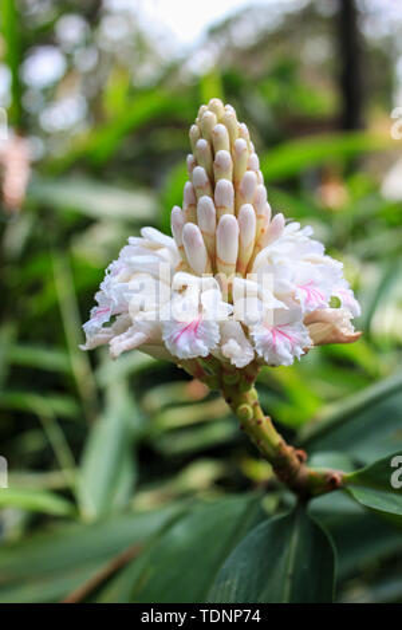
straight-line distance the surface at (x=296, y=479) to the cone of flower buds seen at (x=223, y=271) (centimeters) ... 9.8
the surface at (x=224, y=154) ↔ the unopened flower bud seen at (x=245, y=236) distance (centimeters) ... 3.5
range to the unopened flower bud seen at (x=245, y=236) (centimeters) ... 34.8
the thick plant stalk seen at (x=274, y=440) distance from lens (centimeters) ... 35.9
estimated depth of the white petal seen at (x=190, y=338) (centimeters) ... 31.7
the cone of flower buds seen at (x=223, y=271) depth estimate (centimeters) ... 35.1
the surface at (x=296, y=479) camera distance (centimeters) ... 36.6
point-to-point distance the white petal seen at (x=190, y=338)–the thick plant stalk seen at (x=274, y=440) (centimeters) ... 7.1
